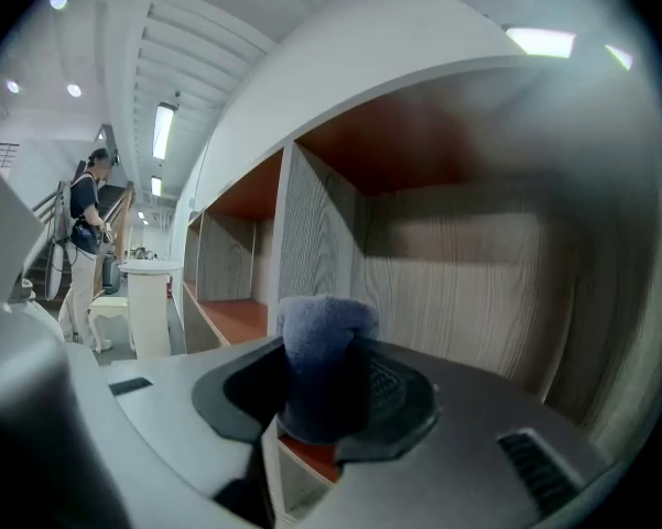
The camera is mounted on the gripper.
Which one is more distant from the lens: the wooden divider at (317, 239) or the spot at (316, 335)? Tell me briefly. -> The wooden divider at (317, 239), I'd say.
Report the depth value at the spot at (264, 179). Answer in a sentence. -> The spot at (264, 179) sits about 18.0 centimeters away.
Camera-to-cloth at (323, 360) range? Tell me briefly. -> 7.8 centimeters.
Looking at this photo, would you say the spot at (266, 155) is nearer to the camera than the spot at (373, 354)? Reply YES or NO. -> NO.
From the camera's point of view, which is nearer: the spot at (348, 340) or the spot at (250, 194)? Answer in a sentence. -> The spot at (348, 340) is closest.
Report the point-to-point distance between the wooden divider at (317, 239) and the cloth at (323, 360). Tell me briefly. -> Close to 9.6 centimeters.
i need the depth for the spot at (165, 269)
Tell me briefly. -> About 94.8 centimeters from the camera.
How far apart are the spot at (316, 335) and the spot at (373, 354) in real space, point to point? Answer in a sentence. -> I get 2.8 centimeters.
